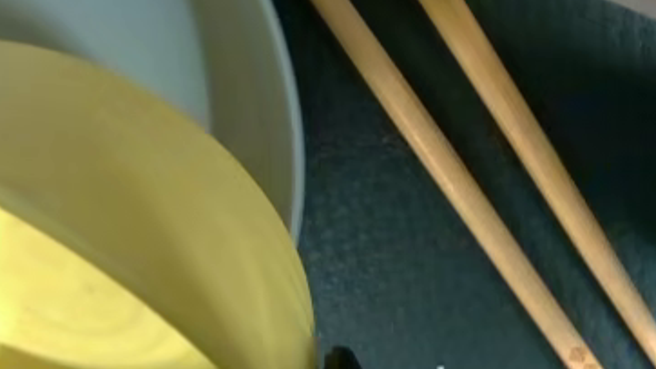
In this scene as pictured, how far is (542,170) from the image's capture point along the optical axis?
0.146 m

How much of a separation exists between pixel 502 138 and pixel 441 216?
0.080 feet

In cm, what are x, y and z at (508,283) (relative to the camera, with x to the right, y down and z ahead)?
(4.8, 2.6, 15.8)

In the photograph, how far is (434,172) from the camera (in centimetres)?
14.3

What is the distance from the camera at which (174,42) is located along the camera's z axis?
12.8 centimetres

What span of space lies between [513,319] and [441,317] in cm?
2.1

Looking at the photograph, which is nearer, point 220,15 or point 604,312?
point 220,15

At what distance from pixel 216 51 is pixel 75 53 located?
1.21 inches

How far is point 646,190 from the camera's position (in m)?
0.153

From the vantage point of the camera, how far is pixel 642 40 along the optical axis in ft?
0.457

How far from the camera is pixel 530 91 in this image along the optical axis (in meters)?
0.141

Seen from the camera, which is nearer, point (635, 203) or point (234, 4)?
point (234, 4)

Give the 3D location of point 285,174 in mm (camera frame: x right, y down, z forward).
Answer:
(-10, -2, 135)

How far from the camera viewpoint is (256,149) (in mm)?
135

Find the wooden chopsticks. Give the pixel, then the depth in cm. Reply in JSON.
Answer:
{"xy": [468, 189], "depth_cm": 14.5}

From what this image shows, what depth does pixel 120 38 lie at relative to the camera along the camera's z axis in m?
0.127

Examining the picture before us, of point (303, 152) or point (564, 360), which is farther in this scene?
point (564, 360)

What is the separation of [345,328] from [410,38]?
7.7 cm
